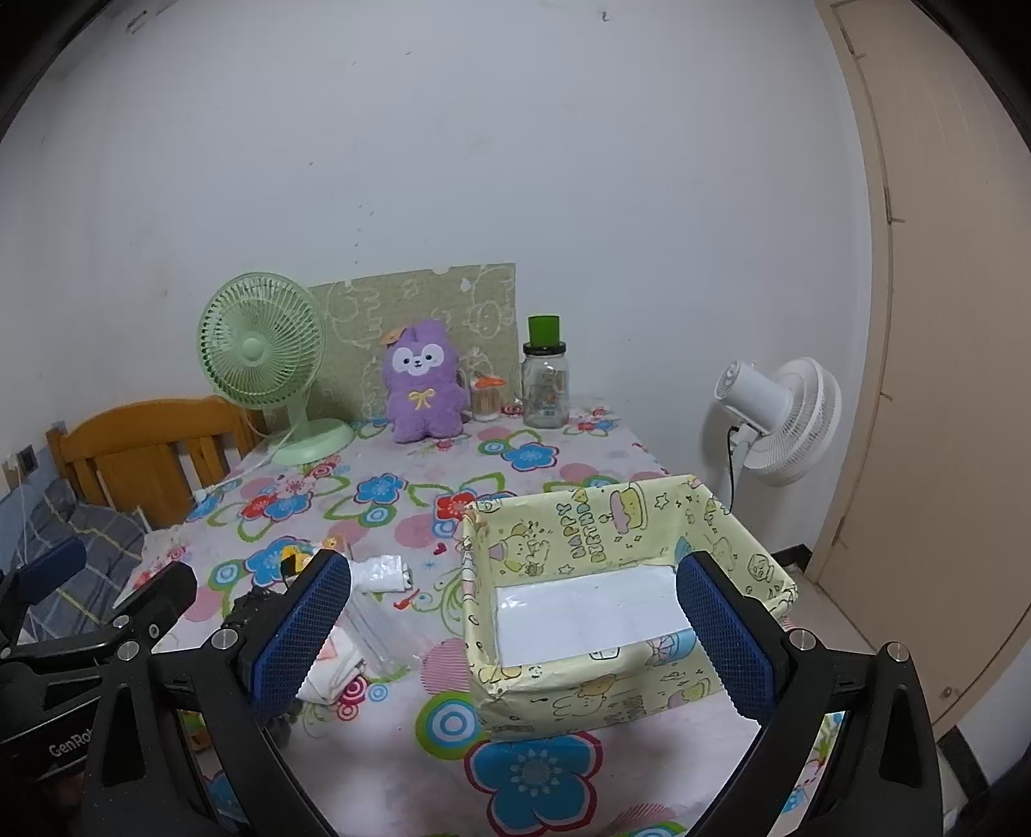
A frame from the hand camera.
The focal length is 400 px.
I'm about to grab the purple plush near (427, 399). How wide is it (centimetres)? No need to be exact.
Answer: roughly 12 cm
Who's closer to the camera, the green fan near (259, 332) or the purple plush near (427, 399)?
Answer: the green fan
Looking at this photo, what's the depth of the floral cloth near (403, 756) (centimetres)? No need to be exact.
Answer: roughly 19 cm
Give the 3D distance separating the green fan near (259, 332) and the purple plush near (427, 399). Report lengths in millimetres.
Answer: roughly 297 mm
